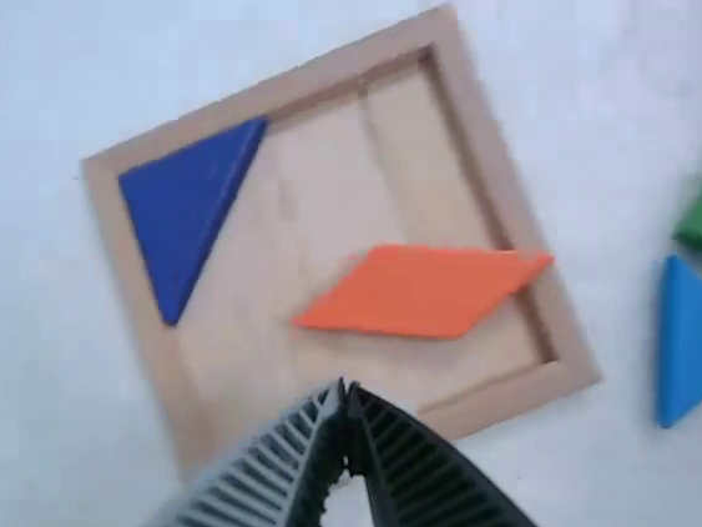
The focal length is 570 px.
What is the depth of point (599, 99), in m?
0.153
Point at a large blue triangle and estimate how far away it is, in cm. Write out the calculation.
Location: (180, 194)
Edges: (120, 176), (221, 223)
Span in the image = sqrt((221 - 120)**2 + (223 - 176)**2) = 111 px
Real span ~ 3.4 cm
Distance from the camera = focal length * real span / span in the image = 570 * 3.4 / 111 = 17.5 cm
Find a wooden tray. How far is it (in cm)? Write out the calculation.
Location: (382, 149)
Edges: (141, 345), (522, 192)
Span in the image = sqrt((522 - 141)**2 + (345 - 192)**2) = 411 px
Real span ~ 11.9 cm
Distance from the camera = focal length * real span / span in the image = 570 * 11.9 / 411 = 16.5 cm
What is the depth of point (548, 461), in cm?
15.5
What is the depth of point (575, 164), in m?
0.153
